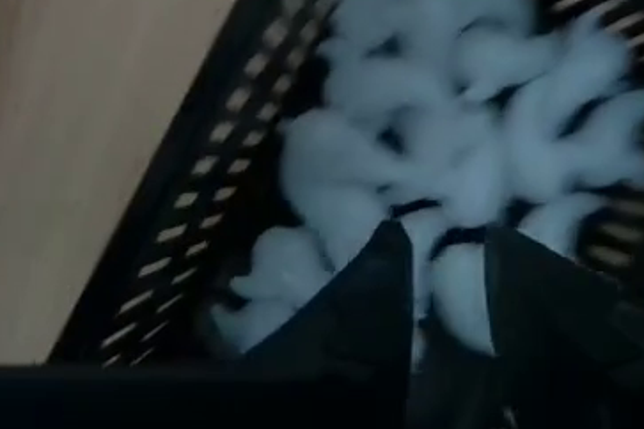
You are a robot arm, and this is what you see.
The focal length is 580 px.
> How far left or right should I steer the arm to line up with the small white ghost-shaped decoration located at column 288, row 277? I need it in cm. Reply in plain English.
3.8 centimeters left, roughly.
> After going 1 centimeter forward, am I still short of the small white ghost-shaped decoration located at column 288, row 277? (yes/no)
Yes.
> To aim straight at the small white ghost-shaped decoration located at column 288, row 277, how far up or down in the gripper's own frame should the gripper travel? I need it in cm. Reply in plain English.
Should be 1.8 centimeters down.
